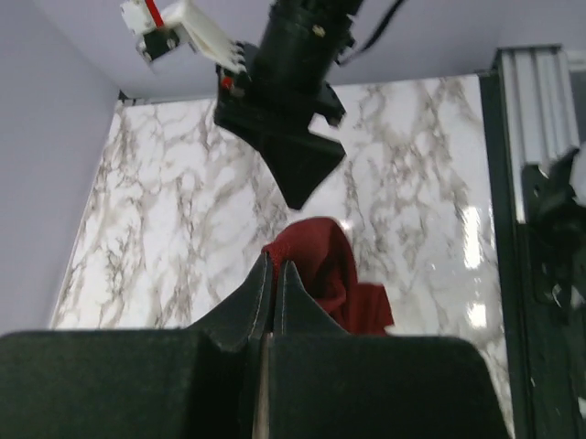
Depth of pixel (x=101, y=208) from the viewer? Round it. Tell me briefly.
It's 68 cm away.
I'd like to know the distance between pixel (x=41, y=305) and pixel (x=158, y=378). Round it. Tell me briefly.
Close to 73 cm.
Distance of pixel (x=398, y=332) from the lens? Round it. Tell me briefly.
I'd estimate 49 cm.
Which has more distance from the camera: pixel (x=508, y=236) or pixel (x=273, y=272)? Tell me briefly.
Pixel (x=508, y=236) is more distant.
